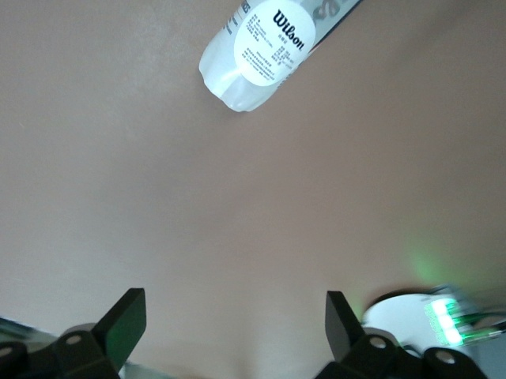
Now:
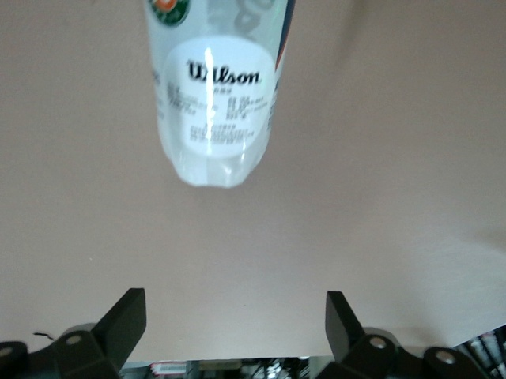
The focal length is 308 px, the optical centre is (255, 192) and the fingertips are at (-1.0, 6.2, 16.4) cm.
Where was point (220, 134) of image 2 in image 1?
[260, 64]
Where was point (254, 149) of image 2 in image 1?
[264, 92]
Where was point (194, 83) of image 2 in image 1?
[272, 23]
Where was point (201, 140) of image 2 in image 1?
[247, 59]
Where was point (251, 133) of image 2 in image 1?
[273, 77]
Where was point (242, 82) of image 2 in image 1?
[294, 42]
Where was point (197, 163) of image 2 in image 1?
[229, 74]
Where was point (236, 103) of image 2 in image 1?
[282, 52]
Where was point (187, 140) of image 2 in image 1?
[239, 55]
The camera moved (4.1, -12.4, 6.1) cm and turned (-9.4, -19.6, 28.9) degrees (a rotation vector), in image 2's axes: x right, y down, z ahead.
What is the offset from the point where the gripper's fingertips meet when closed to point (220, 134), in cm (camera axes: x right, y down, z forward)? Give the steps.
In image 1: (260, 64)
Lens distortion: small
Corrected for the turn = (260, 64) rotated by (9.4, 19.6, -28.9) degrees = (285, -15)
Shift in y = -15 - 134 = -149 px
Pixels from centre = -15 - 192 = -207 px
Depth = (focal length × move down - pixels from centre × move ahead) / shift = (308 × (-12.4) - (-207) × 6.1) / (-149) = (-3819.2 - (-1262.7)) / (-149) = -2556.5 / (-149) = 17.2 cm
Right of the camera = (x - centre x) × depth / focal length = (220 - 255) × 17.2 / 308 = -2.0 cm
Down from the camera = (y - centre y) × depth / focal length = (134 - 192) × 17.2 / 308 = -3.2 cm
Offset = (right, down, depth) - fingertips = (-2.0, -3.2, 17.2) - (-1.0, 6.2, 16.4) = (-1.0, -9.4, 0.8) cm
Between the fingers? no
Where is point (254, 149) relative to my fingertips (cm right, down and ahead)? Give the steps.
In image 1: (264, 92)
Lens distortion: small
Corrected for the turn = (264, 92) rotated by (9.4, 19.6, -28.9) degrees = (304, 10)
Shift in y = 10 - 149 = -139 px
Pixels from centre = 10 - 192 = -182 px
Depth = (focal length × move down - pixels from centre × move ahead) / shift = (308 × (-12.4) - (-182) × 6.1) / (-139) = (-3819.2 - (-1110.2)) / (-139) = -2709 / (-139) = 19.5 cm
Right of the camera = (x - centre x) × depth / focal length = (254 - 255) × 19.5 / 308 = -0.1 cm
Down from the camera = (y - centre y) × depth / focal length = (149 - 192) × 19.5 / 308 = -2.7 cm
Offset = (right, down, depth) - fingertips = (-0.1, -2.7, 19.5) - (-1.0, 6.2, 16.4) = (0.9, -8.9, 3.1) cm
Between the fingers? no
